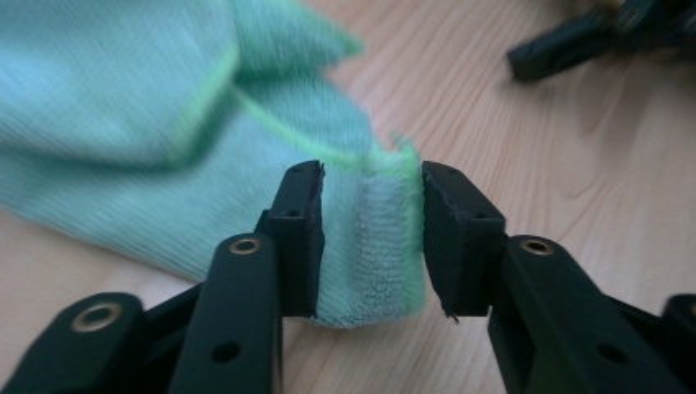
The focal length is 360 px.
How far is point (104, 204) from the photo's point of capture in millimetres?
107

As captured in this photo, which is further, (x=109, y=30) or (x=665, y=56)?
(x=665, y=56)

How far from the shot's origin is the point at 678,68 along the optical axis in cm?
22.2

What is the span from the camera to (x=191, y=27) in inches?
5.28

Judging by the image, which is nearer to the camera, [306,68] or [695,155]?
[306,68]

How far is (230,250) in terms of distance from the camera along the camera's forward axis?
72 mm

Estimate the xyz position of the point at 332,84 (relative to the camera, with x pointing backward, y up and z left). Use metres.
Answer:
(-0.164, 0.052, 0.007)

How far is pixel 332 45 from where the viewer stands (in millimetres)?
160

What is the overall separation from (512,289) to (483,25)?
188mm

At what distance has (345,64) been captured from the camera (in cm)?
17.3

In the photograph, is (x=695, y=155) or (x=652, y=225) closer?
(x=652, y=225)

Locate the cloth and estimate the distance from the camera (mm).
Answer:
[164,123], 114 mm

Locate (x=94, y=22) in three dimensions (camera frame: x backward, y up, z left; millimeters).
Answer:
(-119, 59, 86)

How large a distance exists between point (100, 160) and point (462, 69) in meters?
0.17

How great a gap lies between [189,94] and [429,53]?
0.12 meters

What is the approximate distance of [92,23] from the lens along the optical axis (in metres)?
0.12

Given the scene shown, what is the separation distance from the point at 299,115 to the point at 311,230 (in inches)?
3.20

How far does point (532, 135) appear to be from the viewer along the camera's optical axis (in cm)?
17.5
